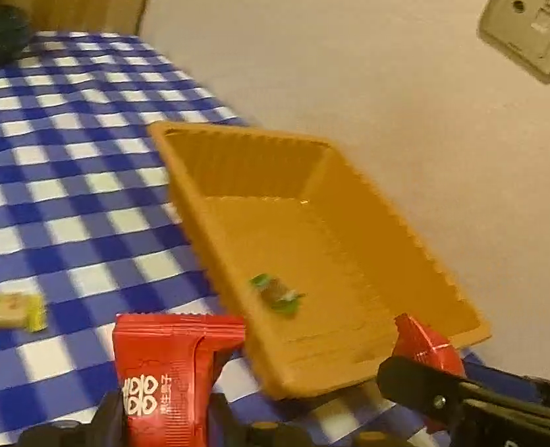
As the crow flies, the surface at (7, 412) to the surface at (204, 423) is 17.3 centimetres.
Out of the surface at (244, 295) and the surface at (70, 235), closest to the camera is the surface at (244, 295).
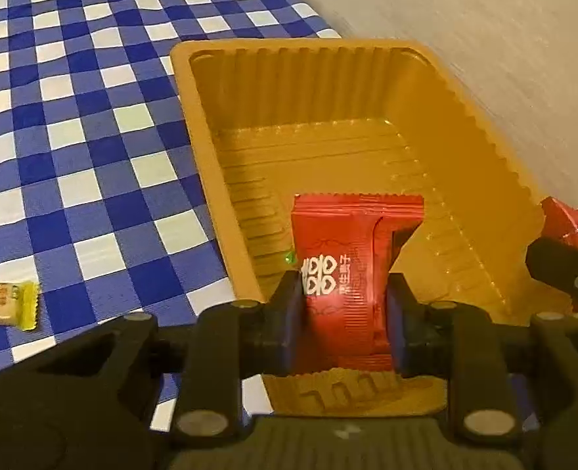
As the crow flies, the surface at (21, 351) to the surface at (408, 23) is 40.1 centimetres.
Out of the surface at (10, 31) and the surface at (21, 351), closest to the camera is the surface at (21, 351).
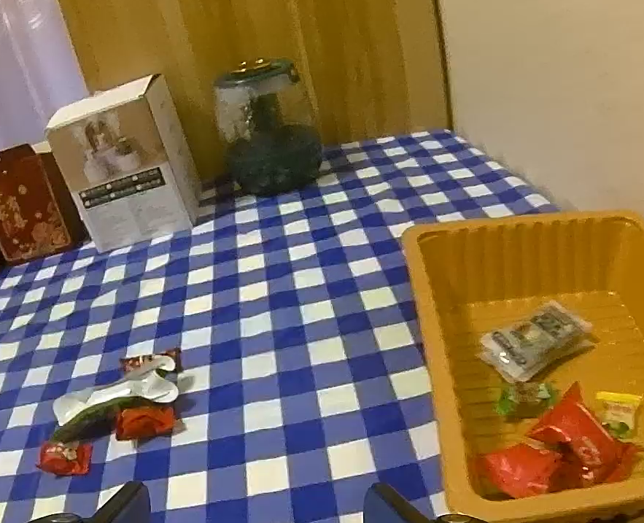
As the crow flies, the surface at (399, 415) to the surface at (437, 130) is 58.1 centimetres.
Out of the surface at (437, 130) and the surface at (509, 241), closest to the camera is the surface at (509, 241).
